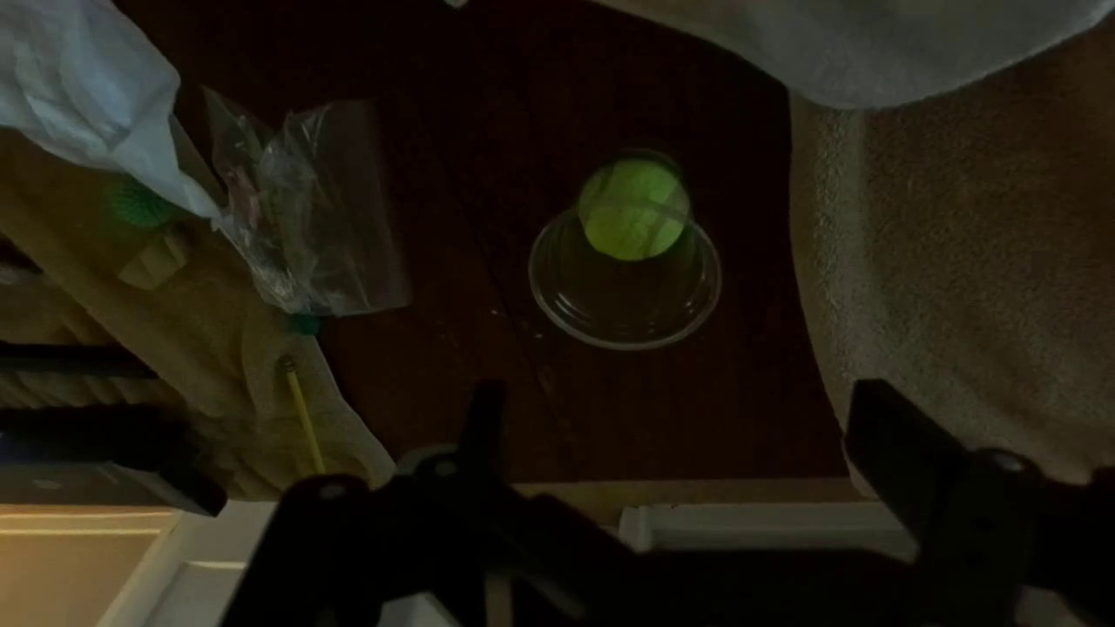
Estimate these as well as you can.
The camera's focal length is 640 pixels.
Q1. Test: the yellow-green ball width greater than 4.3 inches? Return a boolean.
A1. False

Q2. What's the z-distance of the pencil from the camera? A rough figure will do.
A2. In camera coordinates, the pencil has a depth of 24 inches.

Q3. Please report the distance between the lens and the yellow-green ball. A rough figure will do.
A3. From the viewpoint of this photo, the yellow-green ball is 13 inches away.

